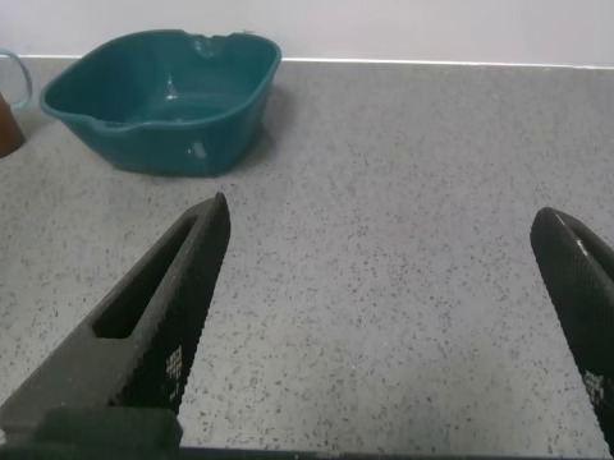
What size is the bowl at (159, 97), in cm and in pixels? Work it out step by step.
Physical size: about 20.4 cm
Opposite edges: (40, 97), (263, 106)
Apparent size = sqrt((263 - 40)^2 + (106 - 97)^2) = 223 px
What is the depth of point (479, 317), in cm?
30.5
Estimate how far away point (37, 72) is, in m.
0.600
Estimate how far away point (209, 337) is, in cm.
29.3
